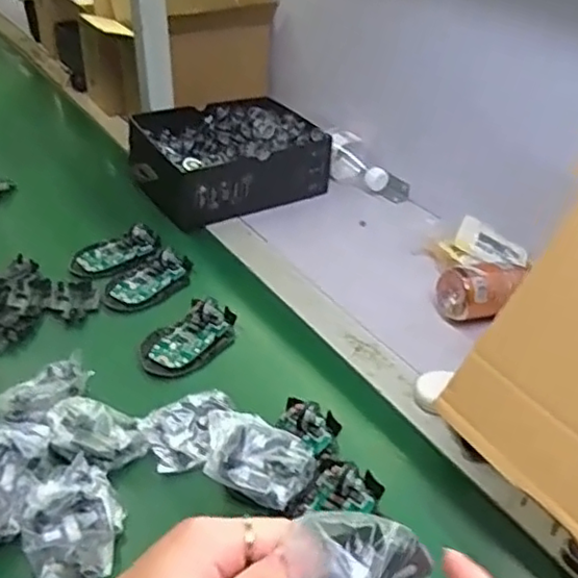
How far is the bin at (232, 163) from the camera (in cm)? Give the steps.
Edge pixels: (131, 174), (331, 147)
Physical span ≈ 29.0 cm
Span in pixels = sqrt((331 - 131)^2 + (174 - 147)^2) = 202 px
Focal length ≈ 660 px
Depth = focal length * physical span / span in pixels = 660 * 29.0 / 202 = 94.8 cm
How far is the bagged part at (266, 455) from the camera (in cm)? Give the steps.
Edge pixels: (207, 418), (314, 474)
Physical span ≈ 9.8 cm
Span in pixels = sqrt((314 - 207)^2 + (474 - 418)^2) = 121 px
Depth = focal length * physical span / span in pixels = 660 * 9.8 / 121 = 53.5 cm
